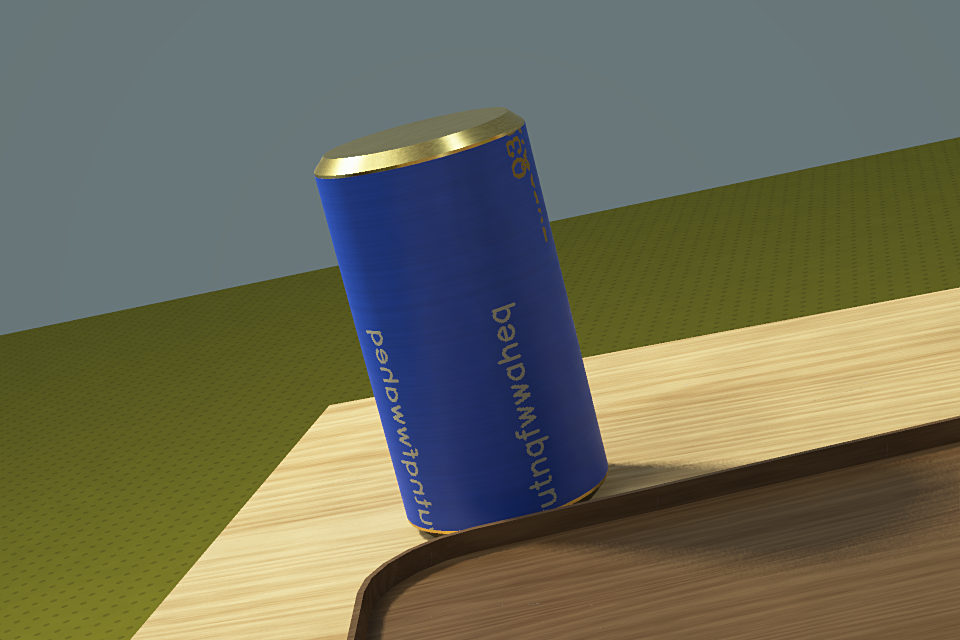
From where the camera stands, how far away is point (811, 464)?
0.526 m

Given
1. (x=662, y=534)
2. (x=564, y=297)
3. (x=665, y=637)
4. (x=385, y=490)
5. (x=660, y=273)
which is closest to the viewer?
(x=665, y=637)

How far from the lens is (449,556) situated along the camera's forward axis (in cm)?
53.3

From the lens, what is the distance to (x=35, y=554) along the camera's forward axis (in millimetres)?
3266

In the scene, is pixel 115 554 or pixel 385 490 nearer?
pixel 385 490

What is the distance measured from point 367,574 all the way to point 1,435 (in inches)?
152.56

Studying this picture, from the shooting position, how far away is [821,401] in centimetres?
60.0

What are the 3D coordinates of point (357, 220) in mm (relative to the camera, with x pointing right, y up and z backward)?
(-36, 29, -532)

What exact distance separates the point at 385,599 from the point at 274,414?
3331 millimetres

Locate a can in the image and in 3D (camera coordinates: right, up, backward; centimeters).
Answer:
(463, 319), at (-0.5, 0.0, -53.1)

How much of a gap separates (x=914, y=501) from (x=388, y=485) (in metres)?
0.204

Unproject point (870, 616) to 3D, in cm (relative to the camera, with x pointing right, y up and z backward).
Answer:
(9.2, -7.0, -42.7)

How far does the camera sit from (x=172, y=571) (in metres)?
2.983

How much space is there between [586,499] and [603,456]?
17mm

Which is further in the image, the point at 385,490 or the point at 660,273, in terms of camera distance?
the point at 660,273

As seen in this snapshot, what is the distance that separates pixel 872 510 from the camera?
0.490 m

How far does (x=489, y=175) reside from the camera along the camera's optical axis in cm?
52.8

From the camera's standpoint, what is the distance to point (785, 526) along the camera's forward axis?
1.621 ft
